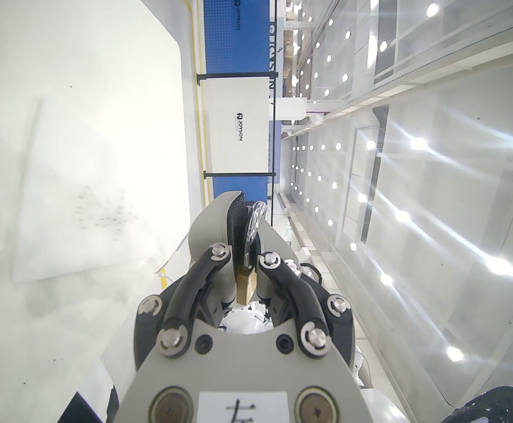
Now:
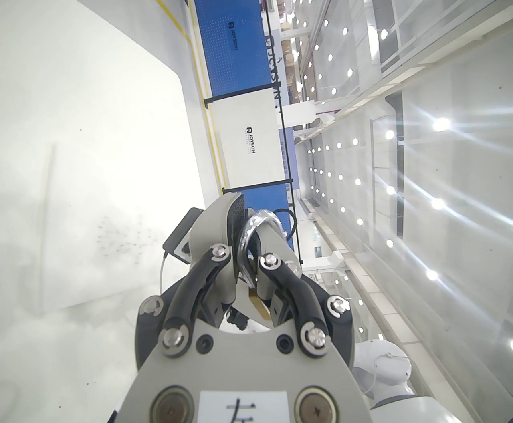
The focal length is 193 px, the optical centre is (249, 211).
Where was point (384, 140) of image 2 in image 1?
[364, 150]
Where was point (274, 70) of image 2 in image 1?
[272, 59]
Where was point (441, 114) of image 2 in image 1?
[420, 134]
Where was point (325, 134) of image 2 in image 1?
[311, 134]
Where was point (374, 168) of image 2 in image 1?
[351, 174]
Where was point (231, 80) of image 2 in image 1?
[228, 60]
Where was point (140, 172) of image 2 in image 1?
[129, 143]
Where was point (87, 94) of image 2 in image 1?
[83, 48]
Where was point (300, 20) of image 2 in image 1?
[306, 13]
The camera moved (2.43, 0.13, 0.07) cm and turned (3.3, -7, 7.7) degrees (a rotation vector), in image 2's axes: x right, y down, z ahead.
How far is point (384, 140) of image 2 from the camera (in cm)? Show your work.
In image 1: (364, 150)
Lens distortion: small
Corrected for the turn = (364, 150) rotated by (-3.3, 7, -7.7) degrees = (386, 140)
Disparity in x = 386 - 384 = 2 px, too small to triangulate
Depth ≈ 605.9 cm
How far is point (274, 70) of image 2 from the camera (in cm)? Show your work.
In image 1: (272, 59)
Lens distortion: too large to triangulate
Depth ≈ 257.1 cm
